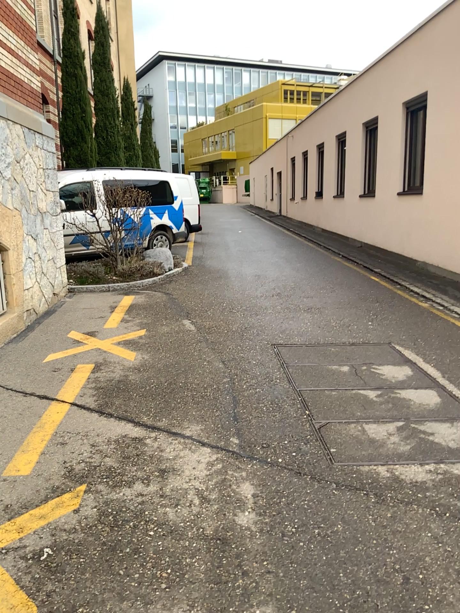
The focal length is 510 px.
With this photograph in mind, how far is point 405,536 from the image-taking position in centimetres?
226

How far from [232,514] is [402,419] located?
1.53m

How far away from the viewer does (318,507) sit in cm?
245

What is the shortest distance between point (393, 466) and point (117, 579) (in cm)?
159

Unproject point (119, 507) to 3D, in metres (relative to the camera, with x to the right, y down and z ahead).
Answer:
(-0.52, 0.99, 2.43)

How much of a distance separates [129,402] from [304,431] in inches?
49.2

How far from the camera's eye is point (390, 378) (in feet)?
13.3

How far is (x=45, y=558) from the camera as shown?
212cm

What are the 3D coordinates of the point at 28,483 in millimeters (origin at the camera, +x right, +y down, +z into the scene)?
(-1025, 942, 2611)

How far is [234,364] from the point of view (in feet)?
14.4

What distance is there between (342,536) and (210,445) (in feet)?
3.30

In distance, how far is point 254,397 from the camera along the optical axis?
12.3 feet

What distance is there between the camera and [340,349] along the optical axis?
4.73 meters

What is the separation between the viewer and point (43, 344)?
15.9ft

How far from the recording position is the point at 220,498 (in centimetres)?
251

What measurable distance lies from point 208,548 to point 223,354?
8.29 feet

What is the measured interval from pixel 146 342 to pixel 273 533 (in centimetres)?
290

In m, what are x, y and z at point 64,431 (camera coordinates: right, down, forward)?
(-1.02, 0.82, 3.17)
